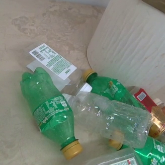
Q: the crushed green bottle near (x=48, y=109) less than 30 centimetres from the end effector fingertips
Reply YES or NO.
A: YES
